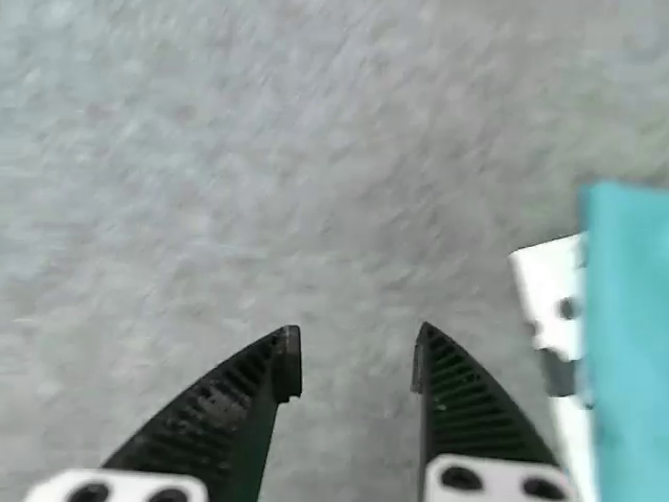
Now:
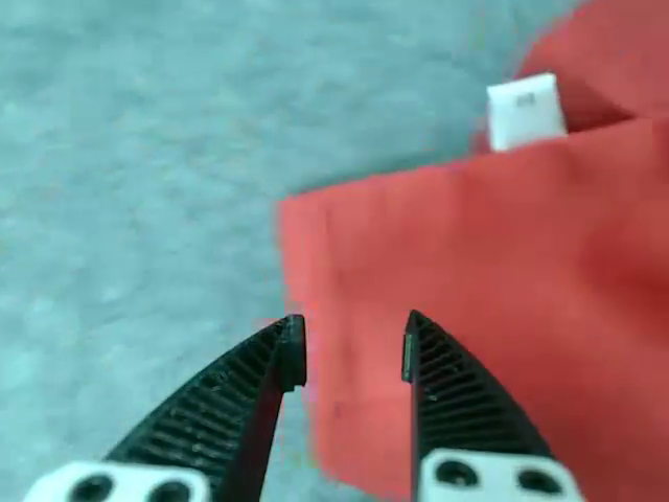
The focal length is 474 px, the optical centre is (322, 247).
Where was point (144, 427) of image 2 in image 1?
on the gripper
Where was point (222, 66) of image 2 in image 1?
out of view
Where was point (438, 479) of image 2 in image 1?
on the gripper
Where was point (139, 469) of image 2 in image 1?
on the gripper
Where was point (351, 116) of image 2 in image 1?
out of view
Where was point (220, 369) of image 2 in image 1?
on the gripper
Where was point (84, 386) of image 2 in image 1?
out of view
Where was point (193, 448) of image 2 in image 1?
on the gripper
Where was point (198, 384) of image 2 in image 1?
on the gripper
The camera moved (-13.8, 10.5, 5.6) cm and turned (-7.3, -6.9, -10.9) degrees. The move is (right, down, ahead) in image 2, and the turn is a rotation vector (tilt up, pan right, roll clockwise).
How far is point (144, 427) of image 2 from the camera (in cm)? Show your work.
Same point in image 1: it moves with the camera, so can't triangulate
Estimated depth ≈ 8.7 cm
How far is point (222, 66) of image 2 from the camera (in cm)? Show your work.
Same point in image 1: out of view, so can't triangulate
Estimated depth ≈ 15.3 cm
